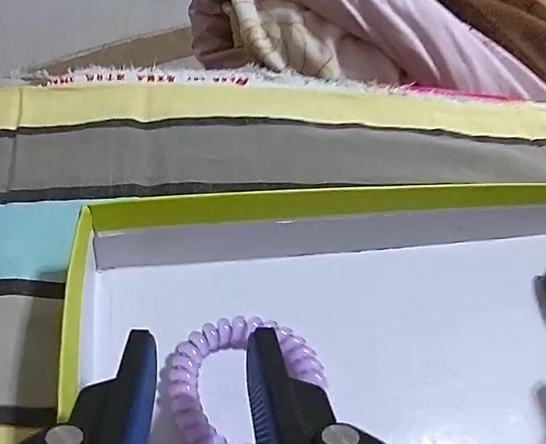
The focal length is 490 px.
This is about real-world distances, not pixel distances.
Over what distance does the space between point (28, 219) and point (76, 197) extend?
0.023 metres

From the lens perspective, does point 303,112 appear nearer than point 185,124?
No

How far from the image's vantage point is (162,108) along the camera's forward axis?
25.5 cm

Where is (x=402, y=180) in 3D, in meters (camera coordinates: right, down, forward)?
(0.068, -0.021, 0.247)

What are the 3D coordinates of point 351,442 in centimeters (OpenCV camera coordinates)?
(1.5, 3.8, 7.8)

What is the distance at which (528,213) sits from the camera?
22.1 centimetres

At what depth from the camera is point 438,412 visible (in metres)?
0.158

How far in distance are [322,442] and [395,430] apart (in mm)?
86

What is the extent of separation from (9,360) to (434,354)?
15.4cm

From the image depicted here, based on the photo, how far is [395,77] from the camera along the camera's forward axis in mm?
488

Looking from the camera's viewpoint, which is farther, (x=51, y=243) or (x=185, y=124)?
(x=185, y=124)

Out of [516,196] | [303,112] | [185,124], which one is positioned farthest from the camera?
[303,112]

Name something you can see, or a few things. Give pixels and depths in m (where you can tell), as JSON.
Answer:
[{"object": "purple coil bracelet", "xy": [216, 398]}, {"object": "green-rimmed tray", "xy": [365, 200], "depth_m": 0.191}]

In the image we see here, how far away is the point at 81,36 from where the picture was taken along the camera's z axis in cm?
107.9

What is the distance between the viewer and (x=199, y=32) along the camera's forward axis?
605mm

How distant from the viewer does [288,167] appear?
0.238 m

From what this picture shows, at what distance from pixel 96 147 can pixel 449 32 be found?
0.386 meters

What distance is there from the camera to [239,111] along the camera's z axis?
0.263m
